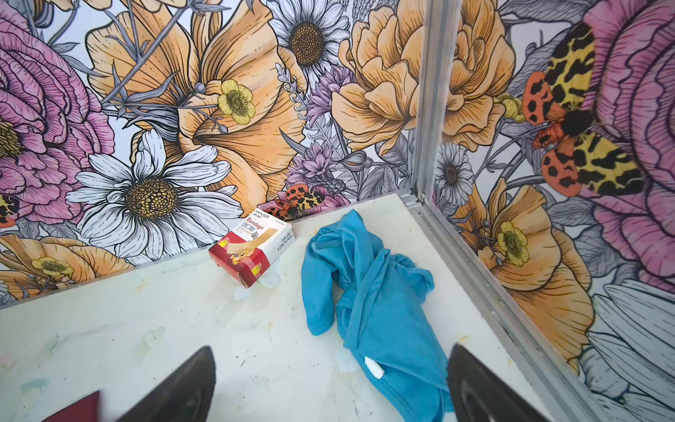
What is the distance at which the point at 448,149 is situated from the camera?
46.3 cm

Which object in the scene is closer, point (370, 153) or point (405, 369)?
point (405, 369)

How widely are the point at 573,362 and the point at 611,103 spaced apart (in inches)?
11.81

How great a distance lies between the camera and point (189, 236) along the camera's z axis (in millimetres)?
541

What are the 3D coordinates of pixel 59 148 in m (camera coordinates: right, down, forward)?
(-0.445, -0.115, 0.387)

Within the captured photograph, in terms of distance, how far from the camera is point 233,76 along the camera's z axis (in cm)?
37.6

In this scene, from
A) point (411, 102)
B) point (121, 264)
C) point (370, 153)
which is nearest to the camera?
point (411, 102)

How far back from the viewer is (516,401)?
6.2 centimetres

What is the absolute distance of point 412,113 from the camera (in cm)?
47.9

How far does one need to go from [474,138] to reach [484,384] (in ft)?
1.353

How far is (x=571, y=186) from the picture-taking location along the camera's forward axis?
26.1 centimetres

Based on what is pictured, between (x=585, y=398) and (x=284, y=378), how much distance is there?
1.269 feet

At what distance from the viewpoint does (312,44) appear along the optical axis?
0.372 meters

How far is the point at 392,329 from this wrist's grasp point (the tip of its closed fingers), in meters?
0.225

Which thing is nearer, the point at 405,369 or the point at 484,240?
the point at 405,369

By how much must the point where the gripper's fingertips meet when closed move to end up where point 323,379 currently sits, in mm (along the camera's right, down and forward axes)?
(-9, 147, 223)

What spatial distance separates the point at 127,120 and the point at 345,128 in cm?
36.7

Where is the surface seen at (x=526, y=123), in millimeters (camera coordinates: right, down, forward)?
(244, -117, 295)

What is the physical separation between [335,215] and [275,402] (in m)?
0.335

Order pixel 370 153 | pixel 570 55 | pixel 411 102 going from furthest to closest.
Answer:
pixel 370 153
pixel 411 102
pixel 570 55

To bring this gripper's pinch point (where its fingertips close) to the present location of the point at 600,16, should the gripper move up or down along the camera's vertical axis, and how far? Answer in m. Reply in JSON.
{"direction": "up", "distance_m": 0.219}

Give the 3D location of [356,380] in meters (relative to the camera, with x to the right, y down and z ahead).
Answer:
(0.034, 0.193, 0.311)

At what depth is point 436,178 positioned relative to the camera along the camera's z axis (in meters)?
0.532

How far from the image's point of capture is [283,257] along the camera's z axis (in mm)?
475

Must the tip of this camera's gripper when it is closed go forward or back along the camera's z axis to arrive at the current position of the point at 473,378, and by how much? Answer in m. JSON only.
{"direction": "back", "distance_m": 0.020}

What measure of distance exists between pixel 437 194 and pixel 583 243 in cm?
29.5

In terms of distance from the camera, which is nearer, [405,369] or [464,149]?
[405,369]
